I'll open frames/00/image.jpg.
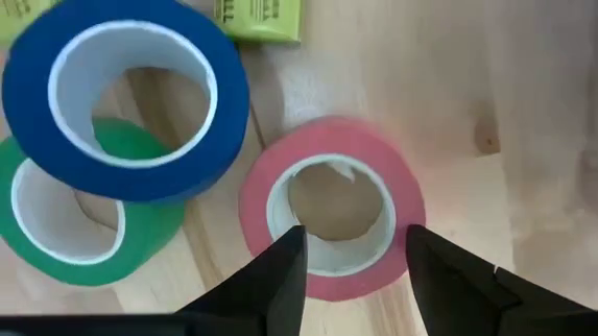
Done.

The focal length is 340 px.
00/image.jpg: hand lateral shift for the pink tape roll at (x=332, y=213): left: 1.1 centimetres
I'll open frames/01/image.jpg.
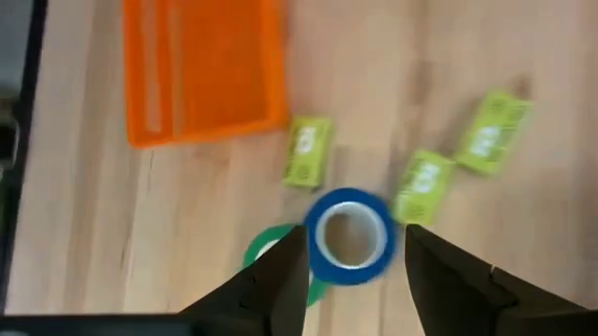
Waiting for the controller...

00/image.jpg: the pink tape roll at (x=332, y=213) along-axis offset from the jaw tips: 2.9 centimetres
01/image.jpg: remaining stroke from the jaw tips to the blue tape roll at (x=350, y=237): 12.4 centimetres
